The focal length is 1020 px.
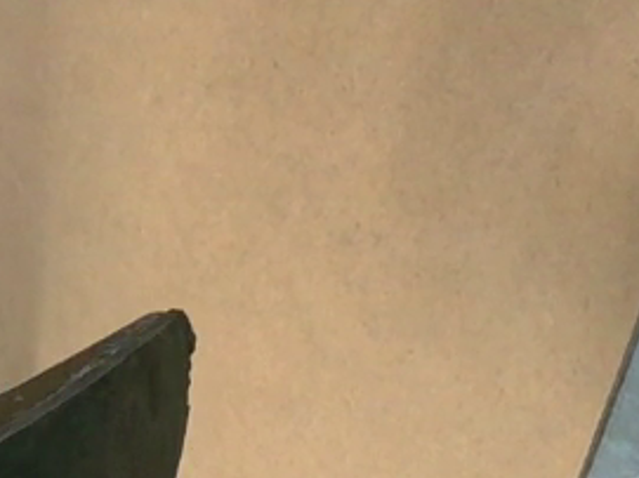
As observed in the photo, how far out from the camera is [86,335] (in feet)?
1.04

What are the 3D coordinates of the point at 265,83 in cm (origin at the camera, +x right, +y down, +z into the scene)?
(-1.1, -3.5, 23.1)

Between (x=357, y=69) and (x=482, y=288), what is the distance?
0.05 m

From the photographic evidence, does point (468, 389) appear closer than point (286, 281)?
Yes

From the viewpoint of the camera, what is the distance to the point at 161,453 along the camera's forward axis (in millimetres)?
139

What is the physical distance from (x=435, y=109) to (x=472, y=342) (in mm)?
47

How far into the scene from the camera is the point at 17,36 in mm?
304

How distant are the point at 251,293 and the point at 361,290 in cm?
3.9

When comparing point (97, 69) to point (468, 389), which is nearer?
point (468, 389)

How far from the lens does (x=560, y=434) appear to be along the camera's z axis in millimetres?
193

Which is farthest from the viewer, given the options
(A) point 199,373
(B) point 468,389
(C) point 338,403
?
(A) point 199,373

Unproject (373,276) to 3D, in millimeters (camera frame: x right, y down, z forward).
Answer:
(12, 8, 220)

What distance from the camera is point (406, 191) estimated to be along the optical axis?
207mm

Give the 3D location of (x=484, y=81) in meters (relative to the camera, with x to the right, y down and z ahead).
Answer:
(0.031, -0.029, 0.186)

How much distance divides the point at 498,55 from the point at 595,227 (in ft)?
0.12

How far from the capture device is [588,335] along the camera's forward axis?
0.598 feet

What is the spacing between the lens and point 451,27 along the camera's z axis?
0.620 ft

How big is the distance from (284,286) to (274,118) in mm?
40

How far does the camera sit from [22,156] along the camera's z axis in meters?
0.32

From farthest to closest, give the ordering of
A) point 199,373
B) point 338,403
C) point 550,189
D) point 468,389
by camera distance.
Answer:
point 199,373, point 338,403, point 468,389, point 550,189

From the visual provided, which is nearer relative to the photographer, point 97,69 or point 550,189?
point 550,189

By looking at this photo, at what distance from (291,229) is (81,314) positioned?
0.337 ft

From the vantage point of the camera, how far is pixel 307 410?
0.25 m
